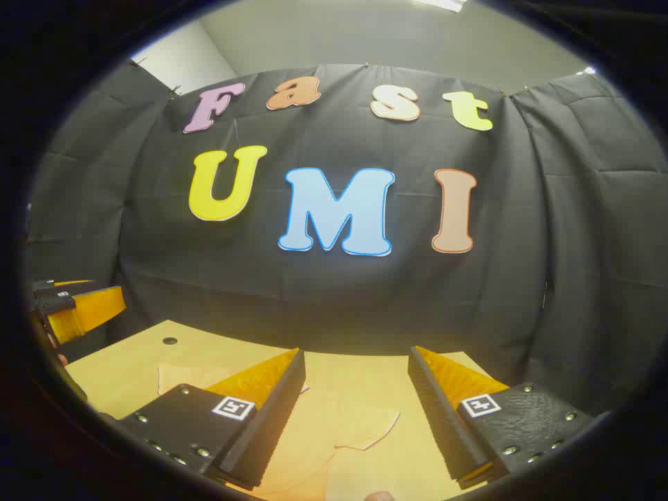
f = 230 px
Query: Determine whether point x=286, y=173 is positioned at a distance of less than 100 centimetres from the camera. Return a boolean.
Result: True
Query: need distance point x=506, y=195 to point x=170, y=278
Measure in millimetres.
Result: roughly 1283 millimetres
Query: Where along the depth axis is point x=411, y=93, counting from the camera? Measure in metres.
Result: Roughly 0.680 metres.
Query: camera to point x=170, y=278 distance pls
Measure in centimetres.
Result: Its depth is about 67.4 centimetres.
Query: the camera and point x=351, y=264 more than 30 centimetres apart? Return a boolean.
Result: True
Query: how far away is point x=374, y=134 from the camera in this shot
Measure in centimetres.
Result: Around 67.3 centimetres.
